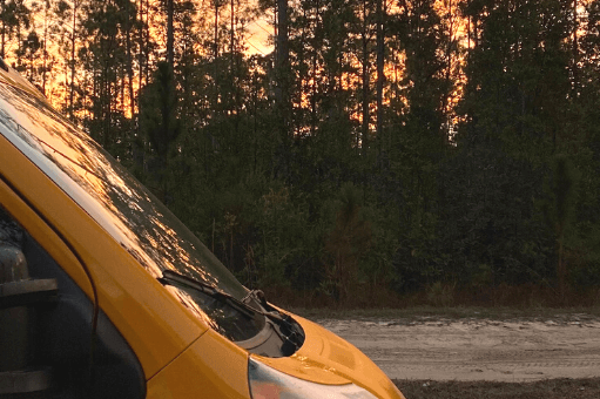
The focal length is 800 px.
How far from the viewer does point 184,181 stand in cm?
1673

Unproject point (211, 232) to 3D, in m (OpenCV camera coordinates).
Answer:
(-1.78, 0.68, 16.07)

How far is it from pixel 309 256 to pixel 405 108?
7344 mm

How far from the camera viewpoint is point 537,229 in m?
17.1

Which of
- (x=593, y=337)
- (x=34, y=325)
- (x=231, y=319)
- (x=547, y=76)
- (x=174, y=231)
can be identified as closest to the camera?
(x=34, y=325)

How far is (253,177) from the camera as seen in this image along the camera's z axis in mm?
16835

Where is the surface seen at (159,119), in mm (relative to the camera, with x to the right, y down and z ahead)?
(-2850, -1621, 16164)

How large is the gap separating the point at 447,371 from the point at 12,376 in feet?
23.5

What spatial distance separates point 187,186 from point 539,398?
1098cm

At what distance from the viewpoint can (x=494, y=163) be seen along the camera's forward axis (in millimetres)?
18280

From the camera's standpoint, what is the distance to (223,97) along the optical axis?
1946 centimetres

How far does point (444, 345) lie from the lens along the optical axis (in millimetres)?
9542

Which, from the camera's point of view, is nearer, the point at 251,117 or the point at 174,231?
the point at 174,231

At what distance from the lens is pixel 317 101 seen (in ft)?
63.2

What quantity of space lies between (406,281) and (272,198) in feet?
11.4

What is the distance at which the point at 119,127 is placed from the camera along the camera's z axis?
27.4 metres

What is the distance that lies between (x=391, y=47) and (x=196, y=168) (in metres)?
14.9

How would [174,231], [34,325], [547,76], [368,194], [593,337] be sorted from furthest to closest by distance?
[547,76] → [368,194] → [593,337] → [174,231] → [34,325]

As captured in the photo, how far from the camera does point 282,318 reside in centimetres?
231

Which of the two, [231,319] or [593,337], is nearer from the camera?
[231,319]

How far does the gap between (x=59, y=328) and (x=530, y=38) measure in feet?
75.5

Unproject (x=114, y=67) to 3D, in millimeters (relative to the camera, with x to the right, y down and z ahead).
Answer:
(-8928, -6340, 38567)

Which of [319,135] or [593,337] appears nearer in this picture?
[593,337]
